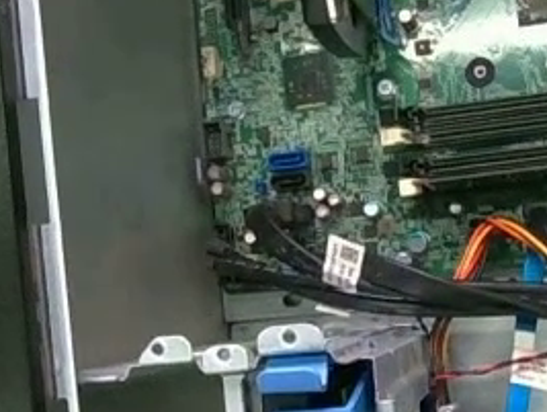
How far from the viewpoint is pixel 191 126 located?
35.4cm

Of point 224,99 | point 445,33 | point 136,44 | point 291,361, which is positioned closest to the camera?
point 291,361

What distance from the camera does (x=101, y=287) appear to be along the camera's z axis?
0.863 feet

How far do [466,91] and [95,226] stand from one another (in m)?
0.159

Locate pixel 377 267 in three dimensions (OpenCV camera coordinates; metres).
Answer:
(0.035, 0.020, 0.267)

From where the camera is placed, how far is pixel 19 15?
8.74 inches

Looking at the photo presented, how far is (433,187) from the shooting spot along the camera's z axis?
321 mm

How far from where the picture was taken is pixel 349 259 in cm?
26.8

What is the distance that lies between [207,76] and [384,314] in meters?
0.143

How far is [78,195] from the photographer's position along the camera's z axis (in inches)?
10.09

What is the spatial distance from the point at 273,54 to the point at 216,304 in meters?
0.110

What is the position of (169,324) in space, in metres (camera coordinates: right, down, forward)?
(-0.039, 0.045, 0.309)

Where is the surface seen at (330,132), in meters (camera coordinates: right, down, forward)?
(0.025, -0.031, 0.350)

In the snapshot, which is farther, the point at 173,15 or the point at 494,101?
the point at 173,15

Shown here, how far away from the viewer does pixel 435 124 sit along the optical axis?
1.078ft

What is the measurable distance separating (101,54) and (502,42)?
15.6 cm

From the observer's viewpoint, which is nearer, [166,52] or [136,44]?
[136,44]

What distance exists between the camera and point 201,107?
36.8 cm

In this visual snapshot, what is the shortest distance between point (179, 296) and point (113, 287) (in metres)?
0.053

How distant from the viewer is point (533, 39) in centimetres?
32.5

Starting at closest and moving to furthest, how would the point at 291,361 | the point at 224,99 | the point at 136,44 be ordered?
1. the point at 291,361
2. the point at 136,44
3. the point at 224,99

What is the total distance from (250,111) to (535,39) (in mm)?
122

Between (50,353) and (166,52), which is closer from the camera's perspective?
(50,353)
